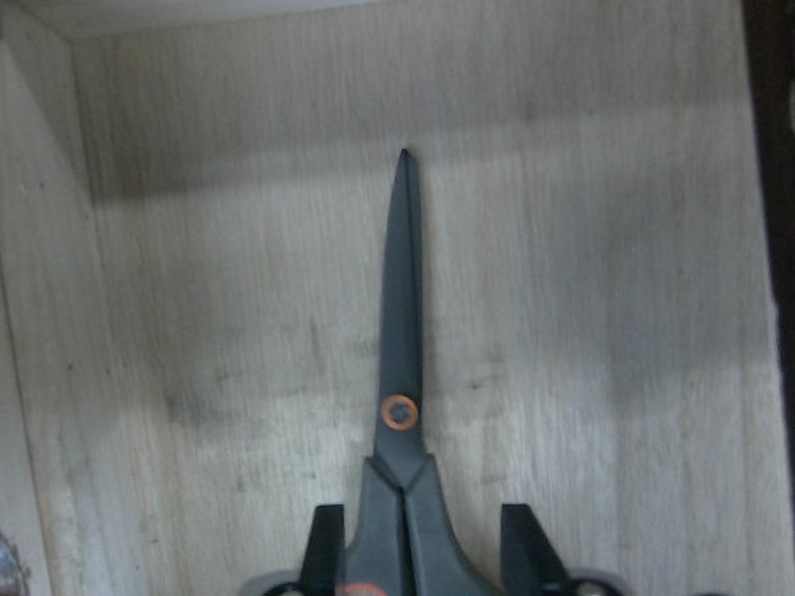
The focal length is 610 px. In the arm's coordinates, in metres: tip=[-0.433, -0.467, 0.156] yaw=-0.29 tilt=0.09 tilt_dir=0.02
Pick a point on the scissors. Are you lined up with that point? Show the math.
Scissors: pixel (406, 564)
Spot straight below the gripper: (406, 502)
Gap right in the image ≈ 0.000 m
Gap up in the image ≈ -0.021 m
Image right, in the arm's axes = (cos(yaw), sin(yaw)) = (cos(-0.29), sin(-0.29)) = (0.958, -0.286)
Image up, in the arm's axes = (-sin(yaw), cos(yaw)) = (0.286, 0.958)
Move = gap right × image right + gap up × image up = 0.000 × (0.958, -0.286) + (-0.021) × (0.286, 0.958) = (-0.006, -0.020) m
Target = tip + move = (-0.433, -0.467) + (-0.006, -0.020) = (-0.439, -0.487) m
Distance to move = √((-0.006)² + (-0.020)²) = 0.021 m
Lined up (within 0.02 m)? 0.021 ≥ 0.02, so no
